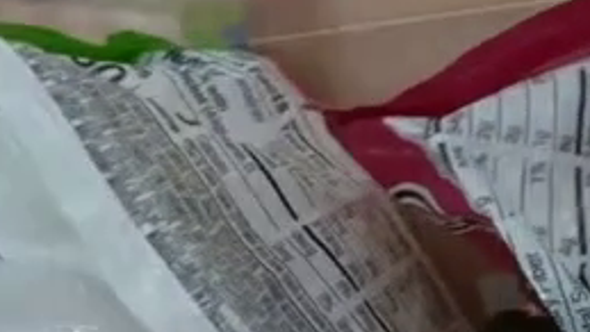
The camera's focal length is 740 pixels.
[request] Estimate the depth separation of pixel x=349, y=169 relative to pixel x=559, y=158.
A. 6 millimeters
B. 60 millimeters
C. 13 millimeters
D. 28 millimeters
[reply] D. 28 millimeters
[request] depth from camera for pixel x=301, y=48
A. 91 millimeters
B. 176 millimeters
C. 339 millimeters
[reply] B. 176 millimeters
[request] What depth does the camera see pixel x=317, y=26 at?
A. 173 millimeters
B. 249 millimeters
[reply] A. 173 millimeters
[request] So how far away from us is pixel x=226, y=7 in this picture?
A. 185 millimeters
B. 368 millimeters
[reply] A. 185 millimeters
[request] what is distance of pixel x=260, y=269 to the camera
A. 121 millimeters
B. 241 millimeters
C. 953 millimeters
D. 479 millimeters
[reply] A. 121 millimeters
